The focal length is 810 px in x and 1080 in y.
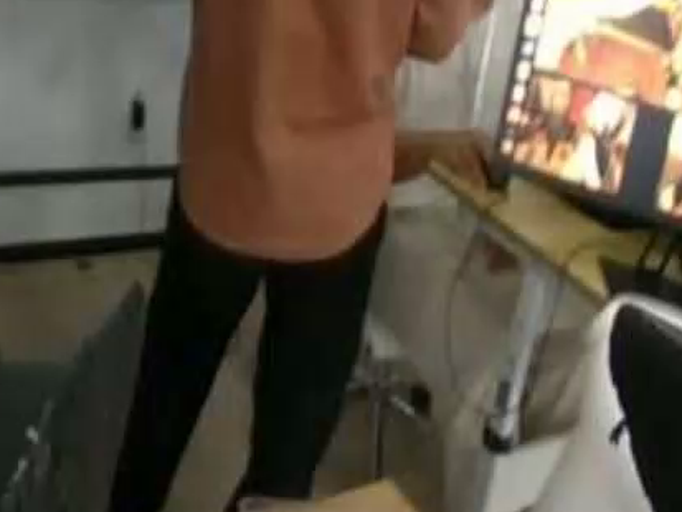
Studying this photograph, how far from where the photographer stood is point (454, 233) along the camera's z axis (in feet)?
5.913

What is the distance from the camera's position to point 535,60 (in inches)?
52.10

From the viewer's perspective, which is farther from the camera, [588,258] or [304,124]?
[588,258]

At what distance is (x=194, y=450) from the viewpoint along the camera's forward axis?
2.188 metres

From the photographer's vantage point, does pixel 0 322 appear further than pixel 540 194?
Yes

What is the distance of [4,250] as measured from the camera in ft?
9.196

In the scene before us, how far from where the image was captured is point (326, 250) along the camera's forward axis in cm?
132.8

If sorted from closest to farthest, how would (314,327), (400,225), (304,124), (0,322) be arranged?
(304,124), (314,327), (400,225), (0,322)

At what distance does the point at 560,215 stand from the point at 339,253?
1.592 ft

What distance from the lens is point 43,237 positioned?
2.871m

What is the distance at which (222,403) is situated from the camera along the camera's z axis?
2.383 m

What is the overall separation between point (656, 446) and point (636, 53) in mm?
1259

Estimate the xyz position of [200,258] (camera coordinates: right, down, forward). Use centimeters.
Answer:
(-24.1, 0.5, 137.2)

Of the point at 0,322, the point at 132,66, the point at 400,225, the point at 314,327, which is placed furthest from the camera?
the point at 132,66

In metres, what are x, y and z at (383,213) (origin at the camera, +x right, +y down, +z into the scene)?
(0.073, -0.052, 1.407)

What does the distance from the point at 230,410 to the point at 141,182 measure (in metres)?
0.953

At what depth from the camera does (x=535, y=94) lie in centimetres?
133.0

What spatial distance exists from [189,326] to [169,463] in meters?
0.309

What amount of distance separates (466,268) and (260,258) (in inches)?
22.73

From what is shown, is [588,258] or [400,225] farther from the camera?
[400,225]

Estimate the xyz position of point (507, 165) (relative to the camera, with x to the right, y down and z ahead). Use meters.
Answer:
(0.275, -0.109, 1.357)

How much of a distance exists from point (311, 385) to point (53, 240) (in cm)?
176.2

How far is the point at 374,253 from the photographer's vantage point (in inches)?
55.66
